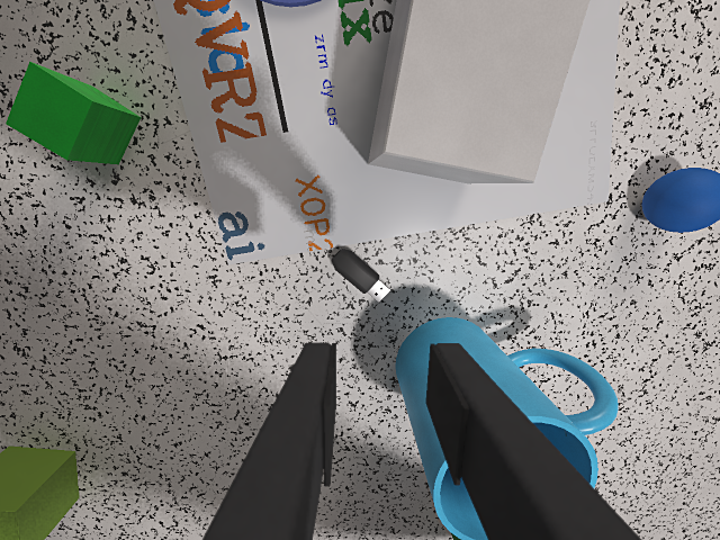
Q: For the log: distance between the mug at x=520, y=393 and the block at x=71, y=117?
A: approximately 25.1 cm
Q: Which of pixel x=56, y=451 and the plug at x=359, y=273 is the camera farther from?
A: pixel x=56, y=451
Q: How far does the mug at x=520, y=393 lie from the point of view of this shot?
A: approximately 14.8 cm
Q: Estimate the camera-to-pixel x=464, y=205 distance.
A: approximately 20.9 cm
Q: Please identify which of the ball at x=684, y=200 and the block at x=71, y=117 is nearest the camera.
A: the block
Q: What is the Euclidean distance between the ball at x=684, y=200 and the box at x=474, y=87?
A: approximately 16.1 cm
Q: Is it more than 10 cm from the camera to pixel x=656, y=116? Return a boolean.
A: true
